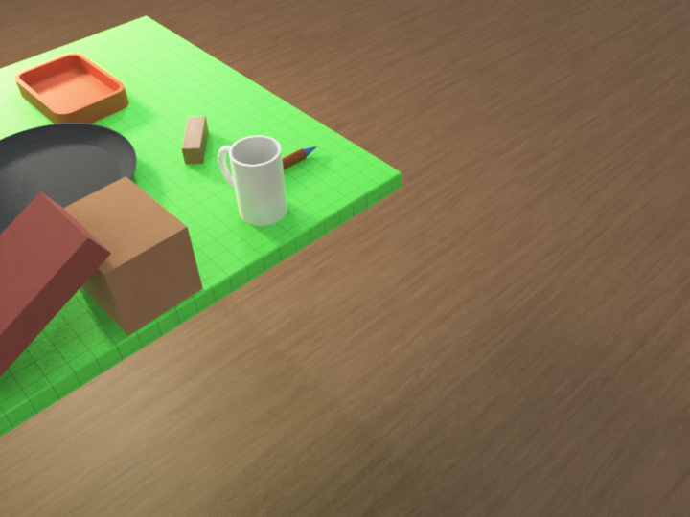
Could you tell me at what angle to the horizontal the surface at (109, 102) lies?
89°.

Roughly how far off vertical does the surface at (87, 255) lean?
0°.

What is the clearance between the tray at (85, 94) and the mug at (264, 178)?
29.5 centimetres.

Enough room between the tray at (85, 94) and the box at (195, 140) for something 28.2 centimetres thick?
No.

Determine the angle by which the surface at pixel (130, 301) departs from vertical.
0°.

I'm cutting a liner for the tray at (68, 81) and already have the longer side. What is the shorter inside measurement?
10.8 centimetres.

